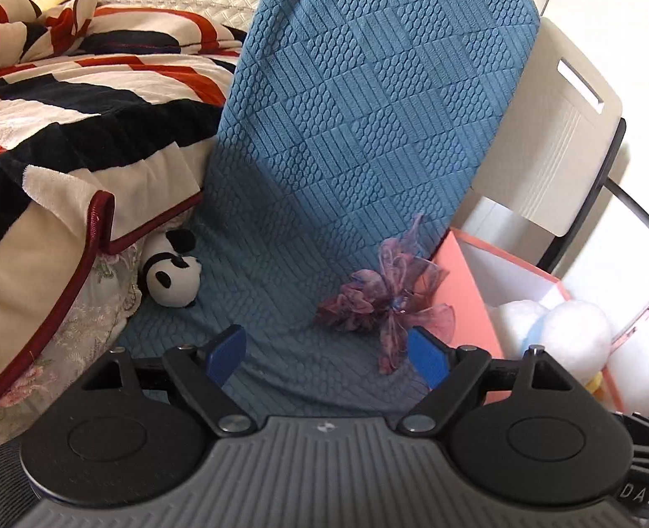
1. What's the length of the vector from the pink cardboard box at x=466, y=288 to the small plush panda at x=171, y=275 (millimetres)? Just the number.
332
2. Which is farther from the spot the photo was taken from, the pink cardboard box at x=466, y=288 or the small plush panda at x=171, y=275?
pink cardboard box
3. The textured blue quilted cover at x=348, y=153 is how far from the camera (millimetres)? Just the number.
396
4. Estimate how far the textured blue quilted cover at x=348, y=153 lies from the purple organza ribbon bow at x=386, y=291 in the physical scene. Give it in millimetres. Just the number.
182
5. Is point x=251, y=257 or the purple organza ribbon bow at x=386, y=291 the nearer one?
purple organza ribbon bow at x=386, y=291
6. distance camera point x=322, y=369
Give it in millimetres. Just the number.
331
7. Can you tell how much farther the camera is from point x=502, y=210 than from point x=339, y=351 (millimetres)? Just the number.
578
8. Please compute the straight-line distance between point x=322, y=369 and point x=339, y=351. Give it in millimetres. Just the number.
37
